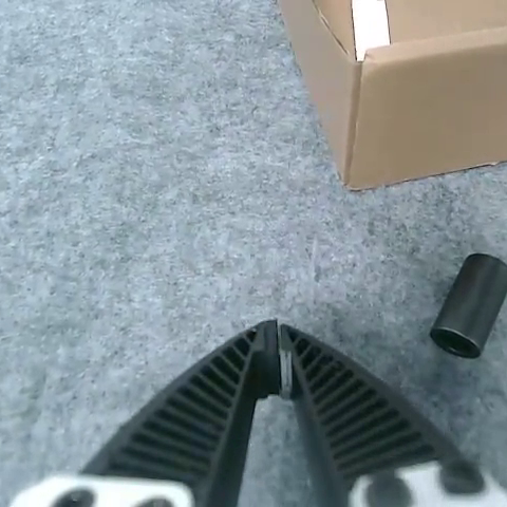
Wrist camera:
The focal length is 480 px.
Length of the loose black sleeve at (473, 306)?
Judging from the image, the loose black sleeve at (473, 306) is about 37mm long.

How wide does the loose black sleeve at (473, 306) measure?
The loose black sleeve at (473, 306) is approximately 18mm in width.

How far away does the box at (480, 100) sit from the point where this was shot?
The camera's distance to the box at (480, 100) comes out to 172mm.

